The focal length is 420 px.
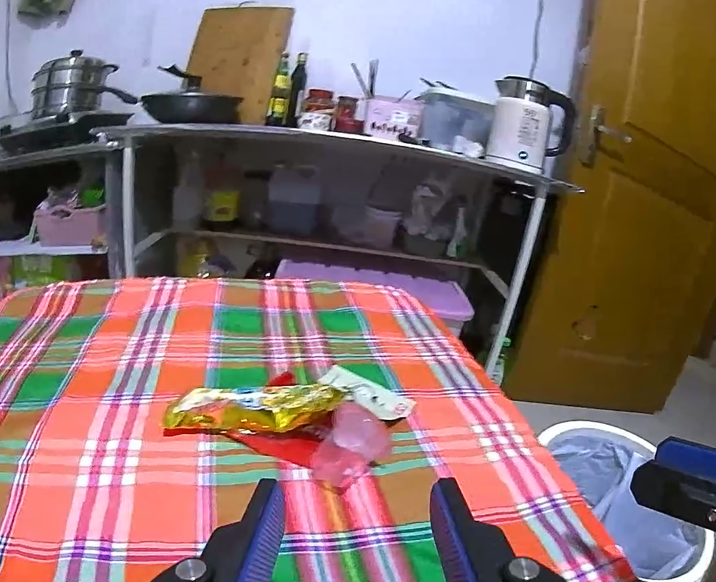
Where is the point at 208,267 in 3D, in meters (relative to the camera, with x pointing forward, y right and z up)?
(1.303, -0.483, 0.090)

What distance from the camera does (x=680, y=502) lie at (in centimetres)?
10.5

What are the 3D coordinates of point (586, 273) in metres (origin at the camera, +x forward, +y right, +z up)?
(1.140, 0.691, 0.084)

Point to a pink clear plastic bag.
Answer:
[356, 450]

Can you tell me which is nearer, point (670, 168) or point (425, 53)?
point (670, 168)

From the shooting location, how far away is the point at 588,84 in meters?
0.948

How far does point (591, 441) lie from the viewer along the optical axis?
16.99 inches

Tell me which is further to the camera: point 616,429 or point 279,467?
point 616,429

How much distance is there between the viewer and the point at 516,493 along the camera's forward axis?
0.258 metres

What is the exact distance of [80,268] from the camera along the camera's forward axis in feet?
3.218

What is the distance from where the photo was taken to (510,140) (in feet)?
2.968

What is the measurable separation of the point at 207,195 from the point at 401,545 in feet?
3.896

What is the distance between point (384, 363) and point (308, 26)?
4.080ft

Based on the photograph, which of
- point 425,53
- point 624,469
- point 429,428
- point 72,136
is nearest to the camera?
point 429,428

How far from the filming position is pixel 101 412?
0.868ft

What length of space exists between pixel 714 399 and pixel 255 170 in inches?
97.58

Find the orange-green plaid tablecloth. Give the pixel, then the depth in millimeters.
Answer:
(27, 450), 213 millimeters

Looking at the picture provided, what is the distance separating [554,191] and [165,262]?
1.238 m

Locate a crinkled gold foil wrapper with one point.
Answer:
(251, 416)

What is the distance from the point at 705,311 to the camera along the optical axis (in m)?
1.210

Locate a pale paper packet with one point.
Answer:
(373,399)
